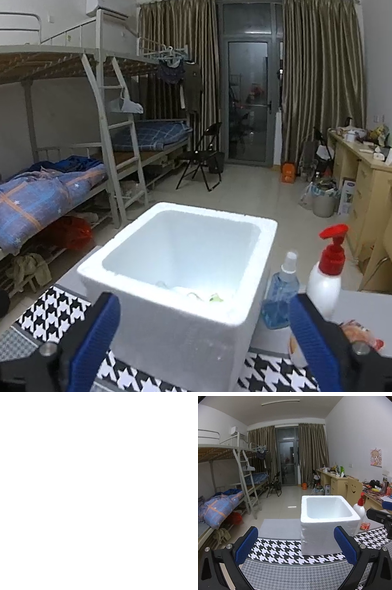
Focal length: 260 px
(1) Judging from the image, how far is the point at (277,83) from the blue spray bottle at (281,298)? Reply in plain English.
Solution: Taking depth into account, the point at (277,83) and the blue spray bottle at (281,298) are 361.2 centimeters apart.
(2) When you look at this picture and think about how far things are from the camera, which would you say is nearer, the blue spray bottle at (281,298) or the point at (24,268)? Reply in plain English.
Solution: When the blue spray bottle at (281,298) and the point at (24,268) are compared by distance to the camera, the closer is the blue spray bottle at (281,298).
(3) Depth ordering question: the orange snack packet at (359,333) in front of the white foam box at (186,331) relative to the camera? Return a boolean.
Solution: false
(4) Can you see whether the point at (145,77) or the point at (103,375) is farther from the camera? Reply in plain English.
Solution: From the camera's viewpoint, the farther of the point at (145,77) and the point at (103,375) is the point at (145,77).
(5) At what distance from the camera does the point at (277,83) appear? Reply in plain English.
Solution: From the viewpoint of this photo, the point at (277,83) is 330.1 centimeters away.
